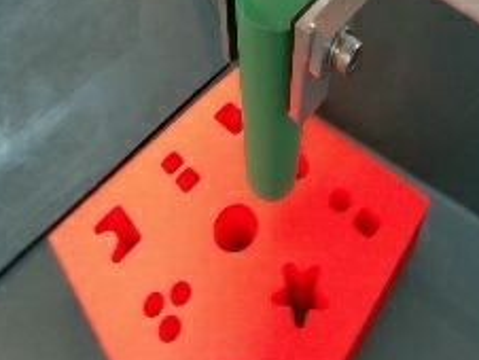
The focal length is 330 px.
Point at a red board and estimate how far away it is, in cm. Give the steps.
Position in the image: (198, 291)
Endpoints: (100, 190), (359, 343)
Size in the image = √((359 − 100)² + (343 − 190)²) = 301 px
Real size ≈ 23.4 cm
Depth = focal length × real size ÷ size in the image = 330 × 23.4 ÷ 301 = 25.7 cm
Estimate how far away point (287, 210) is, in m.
0.269
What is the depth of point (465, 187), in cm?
30.1
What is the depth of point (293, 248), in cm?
24.9
